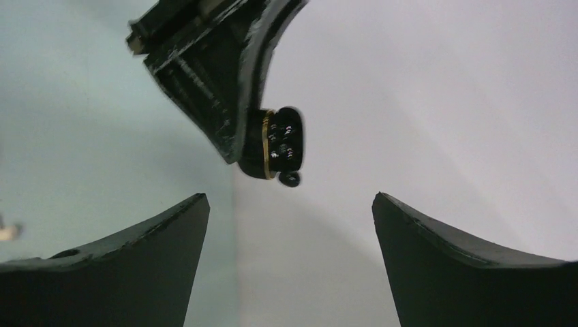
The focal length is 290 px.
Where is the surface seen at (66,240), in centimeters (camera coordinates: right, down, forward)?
(-29.0, 9.8, 37.4)

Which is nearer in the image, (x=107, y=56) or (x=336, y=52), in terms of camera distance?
(x=107, y=56)

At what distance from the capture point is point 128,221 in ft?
1.525

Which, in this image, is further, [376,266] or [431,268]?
[376,266]

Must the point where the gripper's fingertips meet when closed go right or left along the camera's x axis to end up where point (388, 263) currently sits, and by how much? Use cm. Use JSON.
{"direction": "right", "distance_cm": 4.2}

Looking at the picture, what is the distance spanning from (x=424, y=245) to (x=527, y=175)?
2.126 feet

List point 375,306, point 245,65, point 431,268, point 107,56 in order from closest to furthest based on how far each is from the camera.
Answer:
point 431,268 < point 245,65 < point 107,56 < point 375,306

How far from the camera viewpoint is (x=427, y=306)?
0.091 meters

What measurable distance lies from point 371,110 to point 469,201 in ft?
0.936

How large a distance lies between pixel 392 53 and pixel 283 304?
25.69 inches

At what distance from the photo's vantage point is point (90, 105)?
1.401 feet

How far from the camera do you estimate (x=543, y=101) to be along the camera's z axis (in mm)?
581

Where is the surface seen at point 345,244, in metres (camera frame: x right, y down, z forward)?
(0.126, 0.185, 0.676)

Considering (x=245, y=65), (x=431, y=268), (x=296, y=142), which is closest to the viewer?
(x=431, y=268)

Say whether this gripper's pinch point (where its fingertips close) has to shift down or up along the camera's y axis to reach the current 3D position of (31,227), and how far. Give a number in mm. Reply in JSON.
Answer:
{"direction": "down", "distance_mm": 56}

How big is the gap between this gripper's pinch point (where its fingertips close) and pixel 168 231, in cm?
6.5

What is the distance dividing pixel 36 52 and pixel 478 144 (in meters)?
0.763

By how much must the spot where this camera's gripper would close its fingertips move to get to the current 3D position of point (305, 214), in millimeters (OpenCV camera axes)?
(35, 103, 566)

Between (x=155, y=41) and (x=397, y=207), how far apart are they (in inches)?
6.37

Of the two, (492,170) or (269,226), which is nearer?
(492,170)

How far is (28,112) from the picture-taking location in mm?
352

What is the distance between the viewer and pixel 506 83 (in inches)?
23.78

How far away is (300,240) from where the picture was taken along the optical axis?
0.711 m

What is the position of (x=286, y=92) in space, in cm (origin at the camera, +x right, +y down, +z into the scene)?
(-1.2, -19.0, 76.9)

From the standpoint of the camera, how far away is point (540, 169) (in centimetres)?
57.2

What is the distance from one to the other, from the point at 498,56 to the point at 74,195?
2.656 ft

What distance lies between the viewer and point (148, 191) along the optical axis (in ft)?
1.679
